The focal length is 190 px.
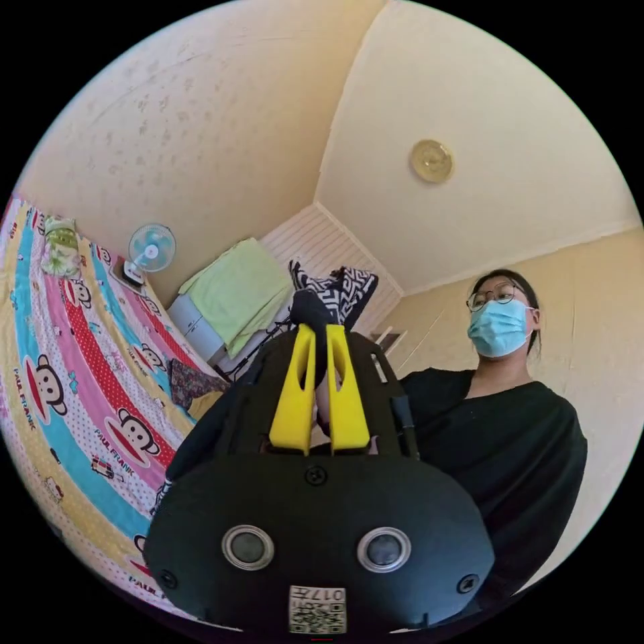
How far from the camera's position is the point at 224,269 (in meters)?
2.09

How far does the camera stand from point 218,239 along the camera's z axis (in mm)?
1860

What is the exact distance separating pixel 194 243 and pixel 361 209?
82.64 inches

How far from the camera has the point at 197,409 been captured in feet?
2.40

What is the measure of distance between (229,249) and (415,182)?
2.30 metres

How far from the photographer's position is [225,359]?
229.2 cm

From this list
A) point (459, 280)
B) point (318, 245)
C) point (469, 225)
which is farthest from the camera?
point (318, 245)

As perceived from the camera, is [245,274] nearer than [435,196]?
No

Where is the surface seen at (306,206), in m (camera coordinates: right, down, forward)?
(-0.292, -2.016, 2.736)

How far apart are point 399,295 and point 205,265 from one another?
2.93 metres

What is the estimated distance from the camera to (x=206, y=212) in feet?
4.55

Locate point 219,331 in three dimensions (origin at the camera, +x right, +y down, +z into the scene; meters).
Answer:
(-1.214, 0.038, 1.992)

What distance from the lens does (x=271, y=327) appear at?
8.098ft

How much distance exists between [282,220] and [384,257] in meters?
1.66

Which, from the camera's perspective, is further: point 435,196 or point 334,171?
point 334,171

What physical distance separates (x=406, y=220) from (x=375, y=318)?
1.50 meters

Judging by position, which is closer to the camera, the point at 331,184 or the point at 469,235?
the point at 469,235

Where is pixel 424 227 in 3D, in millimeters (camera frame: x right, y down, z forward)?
(1109, -1118, 1753)

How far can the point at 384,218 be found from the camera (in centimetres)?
208.6

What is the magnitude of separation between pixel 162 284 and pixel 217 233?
2.727ft

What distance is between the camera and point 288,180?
1855 millimetres

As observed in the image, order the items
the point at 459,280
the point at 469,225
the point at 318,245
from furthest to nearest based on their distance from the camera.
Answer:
the point at 318,245 → the point at 459,280 → the point at 469,225

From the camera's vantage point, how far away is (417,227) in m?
1.82
